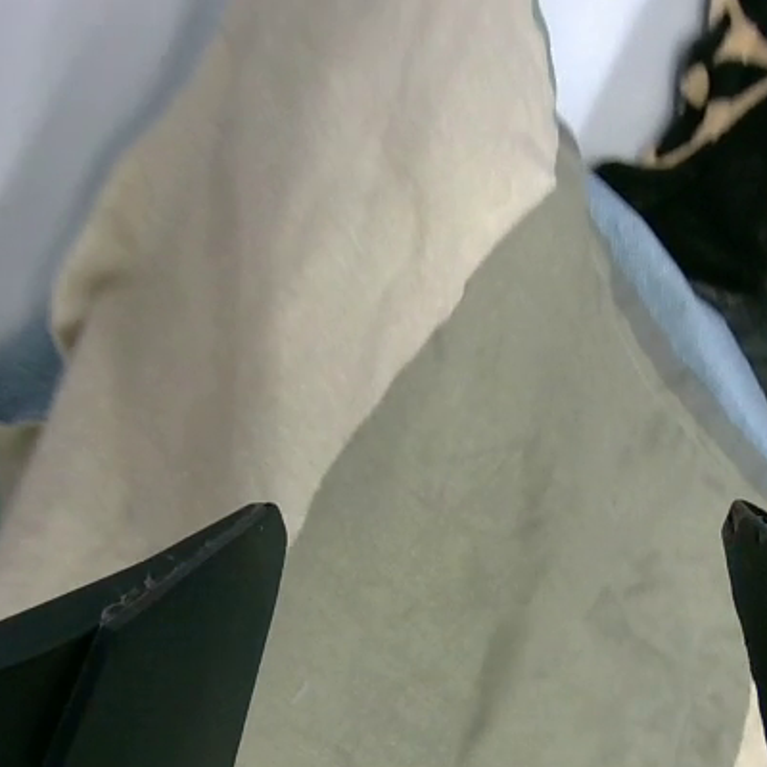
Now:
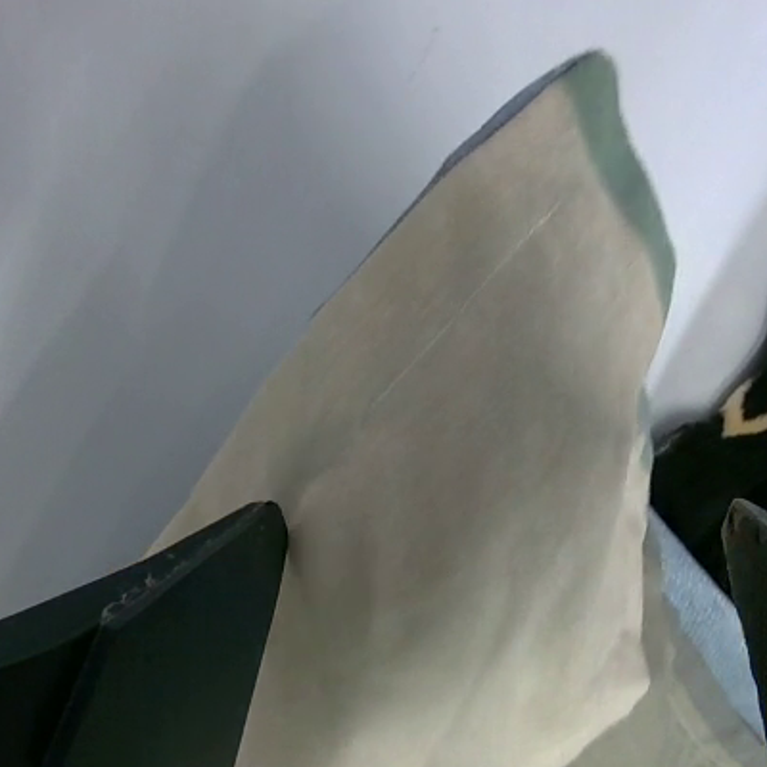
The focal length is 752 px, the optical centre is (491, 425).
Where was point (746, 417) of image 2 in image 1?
[660, 155]
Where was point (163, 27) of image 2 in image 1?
out of view
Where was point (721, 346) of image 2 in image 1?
[631, 107]
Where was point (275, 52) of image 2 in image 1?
out of view
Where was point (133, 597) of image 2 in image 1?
on the gripper
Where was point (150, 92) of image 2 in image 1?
out of view
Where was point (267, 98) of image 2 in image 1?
out of view
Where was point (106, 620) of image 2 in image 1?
on the gripper
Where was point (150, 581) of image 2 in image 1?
on the gripper
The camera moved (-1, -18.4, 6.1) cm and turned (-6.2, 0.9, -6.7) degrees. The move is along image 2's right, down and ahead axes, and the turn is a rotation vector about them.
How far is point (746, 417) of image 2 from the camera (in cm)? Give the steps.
In image 1: (660, 155)
Lens distortion: small
Without the rotation = (660, 155) rotated by (6.2, -0.9, 6.7) degrees = (691, 83)
Shift in y = 83 - 417 = -334 px
Pixels from centre = 83 - 425 = -342 px
Depth = (focal length * move down - pixels from centre * move ahead) / shift = (752 * (-18.4) - (-342) * 6.1) / (-334) = (-13836.8 - (-2086.2)) / (-334) = -11750.6 / (-334) = 35.2 cm
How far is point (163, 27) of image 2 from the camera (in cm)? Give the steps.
In image 1: out of view, so can't triangulate
Estimated depth: about 19.3 cm
